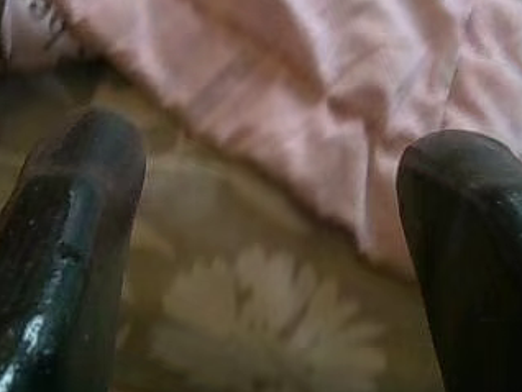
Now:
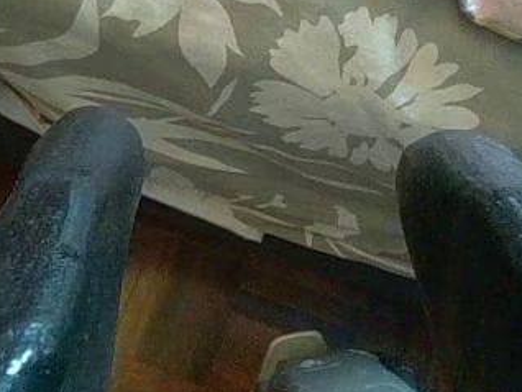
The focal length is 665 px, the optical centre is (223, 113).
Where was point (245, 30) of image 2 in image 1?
[137, 273]
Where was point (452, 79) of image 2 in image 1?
[354, 318]
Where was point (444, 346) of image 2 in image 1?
on the gripper
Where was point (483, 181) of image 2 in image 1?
on the gripper
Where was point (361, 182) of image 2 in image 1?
out of view
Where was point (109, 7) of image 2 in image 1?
out of view
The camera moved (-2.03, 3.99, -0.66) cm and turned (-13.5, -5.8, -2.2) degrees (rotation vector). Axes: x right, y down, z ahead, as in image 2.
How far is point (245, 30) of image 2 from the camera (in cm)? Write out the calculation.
Match in image 1: (137, 273)
Lens distortion: small
Without the rotation = (137, 273) rotated by (13.5, 5.8, 2.2) degrees = (204, 111)
Disparity in y = 111 - 30 = 81 px
Pixels from centre = 111 - 113 = -2 px
Depth = (focal length · move down - pixels from centre · move ahead) / disparity = (665 · 3.99 - (-2) · (-0.66)) / 81 = (2653.35 - 1.32) / 81 = 2652.03 / 81 = 32.7 cm
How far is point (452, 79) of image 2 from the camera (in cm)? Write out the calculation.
Match in image 1: (354, 318)
Lens distortion: small
Without the rotation = (354, 318) rotated by (13.5, 5.8, 2.2) degrees = (413, 164)
Disparity in y = 164 - 79 = 85 px
Pixels from centre = 164 - 113 = 51 px
Depth = (focal length · move down - pixels from centre · move ahead) / disparity = (665 · 3.99 - 51 · (-0.66)) / 85 = (2653.35 - (-33.66)) / 85 = 2687.01 / 85 = 31.6 cm
